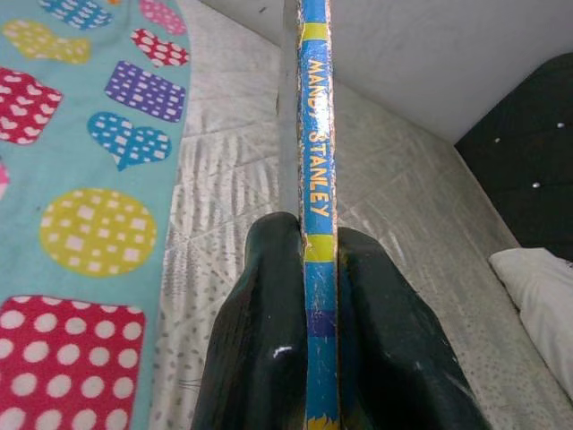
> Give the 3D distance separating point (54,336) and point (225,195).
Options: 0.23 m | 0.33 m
0.33 m
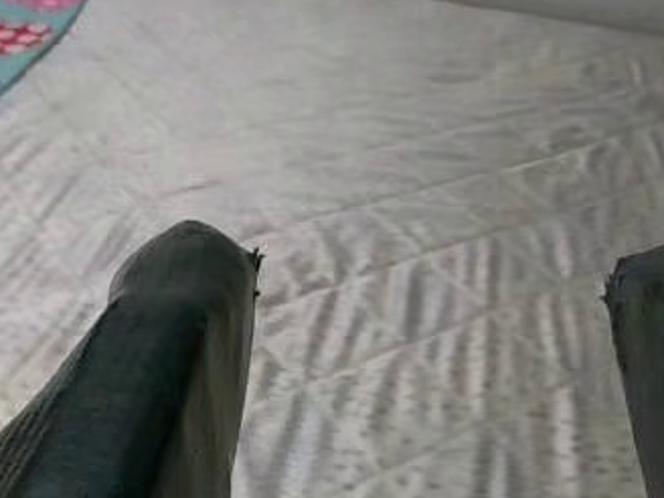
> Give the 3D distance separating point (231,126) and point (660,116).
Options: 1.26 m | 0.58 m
0.58 m
